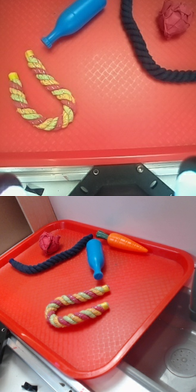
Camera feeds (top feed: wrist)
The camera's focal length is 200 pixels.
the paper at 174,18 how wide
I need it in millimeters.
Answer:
approx. 48 mm
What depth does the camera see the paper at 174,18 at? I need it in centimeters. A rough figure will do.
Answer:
approx. 28 cm
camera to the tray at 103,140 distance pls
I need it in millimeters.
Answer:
approx. 285 mm
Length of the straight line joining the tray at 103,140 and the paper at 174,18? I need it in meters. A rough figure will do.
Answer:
approx. 0.21 m
